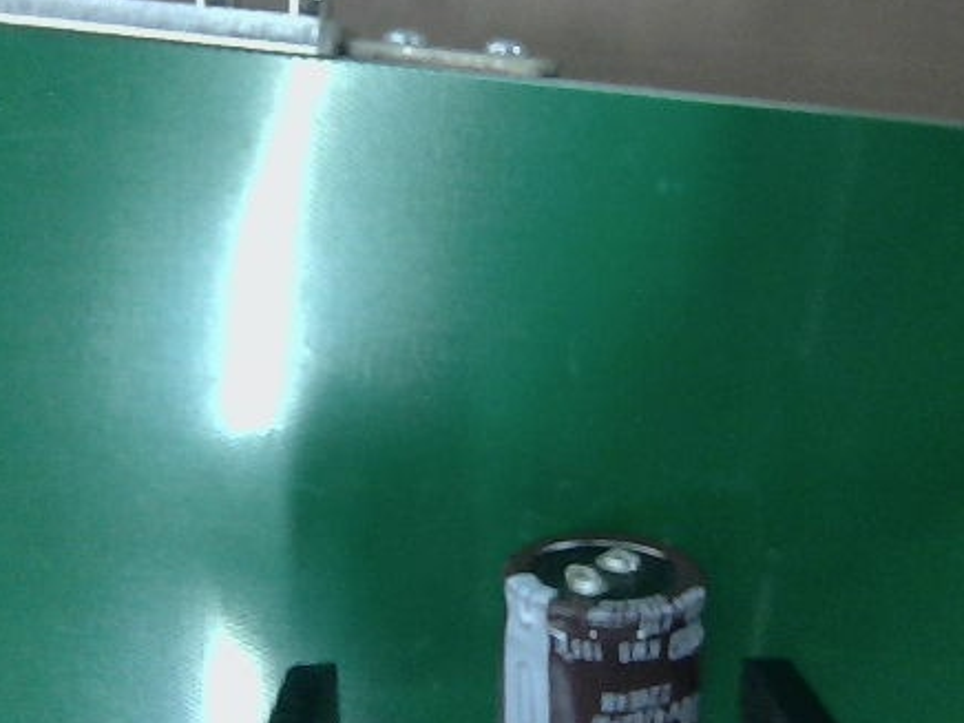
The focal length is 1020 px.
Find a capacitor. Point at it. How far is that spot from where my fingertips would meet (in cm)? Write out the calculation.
Where the fingertips would meet: at (536, 713), depth ≈ 16.0 cm
Capacitor: at (600, 701), depth ≈ 15.2 cm
Ahead = object depth - fingertip depth = 15.2 - 16.0 = -0.8 cm
Right of the fingertips ≈ 0.9 cm
Down from the fingertips ≈ -0.5 cm
Total distance = √(ahead² + right² + down²) = √((-0.8)² + 0.9² + (-0.5)²) = 1.3 cm
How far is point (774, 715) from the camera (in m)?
0.137
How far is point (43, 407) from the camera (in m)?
0.169
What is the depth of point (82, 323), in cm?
16.6
